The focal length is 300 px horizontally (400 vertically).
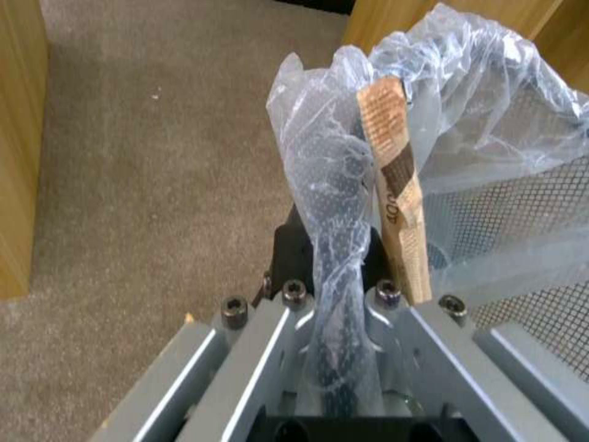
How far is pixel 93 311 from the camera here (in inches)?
14.65

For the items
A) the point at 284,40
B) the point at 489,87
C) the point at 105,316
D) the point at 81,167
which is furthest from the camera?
the point at 284,40

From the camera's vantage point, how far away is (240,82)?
684 millimetres

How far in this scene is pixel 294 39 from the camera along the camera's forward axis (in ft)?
2.83

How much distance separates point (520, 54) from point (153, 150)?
20.33 inches

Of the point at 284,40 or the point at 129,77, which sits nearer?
the point at 129,77

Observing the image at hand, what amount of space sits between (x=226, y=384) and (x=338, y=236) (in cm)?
5.4

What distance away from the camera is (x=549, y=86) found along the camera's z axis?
14.5 cm

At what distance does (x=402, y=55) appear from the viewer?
0.12 meters

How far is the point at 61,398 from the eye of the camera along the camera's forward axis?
0.32 meters

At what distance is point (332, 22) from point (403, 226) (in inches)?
41.32

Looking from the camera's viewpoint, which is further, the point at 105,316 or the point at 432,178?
the point at 105,316

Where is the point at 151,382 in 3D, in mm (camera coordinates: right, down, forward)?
(-33, 28, 69)

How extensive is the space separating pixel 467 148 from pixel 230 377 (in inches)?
5.90

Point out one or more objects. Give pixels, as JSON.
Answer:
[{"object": "clear plastic bag", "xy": [528, 202]}]

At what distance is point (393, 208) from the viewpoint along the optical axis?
0.316 ft

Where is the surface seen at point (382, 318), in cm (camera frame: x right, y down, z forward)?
(2.8, 2.2, 9.4)

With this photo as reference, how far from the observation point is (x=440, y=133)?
0.464 feet
